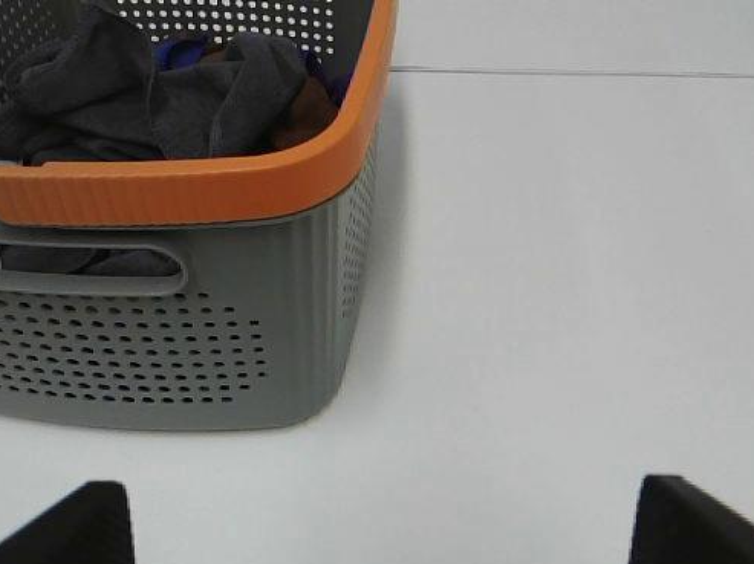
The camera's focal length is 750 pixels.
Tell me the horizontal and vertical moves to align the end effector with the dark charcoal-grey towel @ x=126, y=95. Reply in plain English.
Go 152 mm to the left and 43 mm up.
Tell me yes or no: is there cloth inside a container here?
Yes, there is cloth inside a container.
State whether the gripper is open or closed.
The gripper is open.
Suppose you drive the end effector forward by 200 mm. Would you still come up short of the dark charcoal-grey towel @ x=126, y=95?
Yes
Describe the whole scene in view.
A grey plastic basket with an orange rim and perforated sides sits on a plain white surface, holding dark grey, brown and blue fabric. The right side of the surface is empty, and two black gripper fingertips show at the bottom corners.
